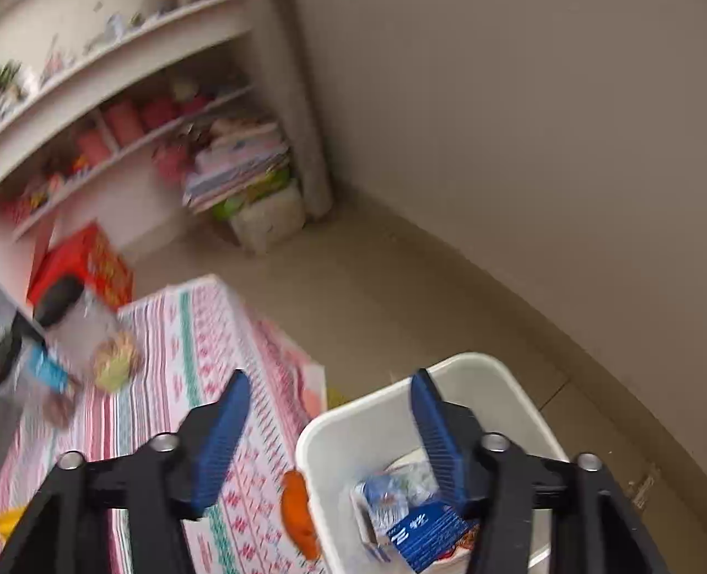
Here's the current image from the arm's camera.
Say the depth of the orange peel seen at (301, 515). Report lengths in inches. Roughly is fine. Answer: Depth: 10 inches.
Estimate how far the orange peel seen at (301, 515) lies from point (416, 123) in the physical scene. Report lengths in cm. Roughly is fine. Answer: About 65 centimeters.
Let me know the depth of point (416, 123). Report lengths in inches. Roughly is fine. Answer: 24 inches or so.
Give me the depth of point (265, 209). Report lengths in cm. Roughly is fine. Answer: About 93 centimeters.
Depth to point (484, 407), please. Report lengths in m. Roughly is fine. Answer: Somewhere near 0.35 meters.
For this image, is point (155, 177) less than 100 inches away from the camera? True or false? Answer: true
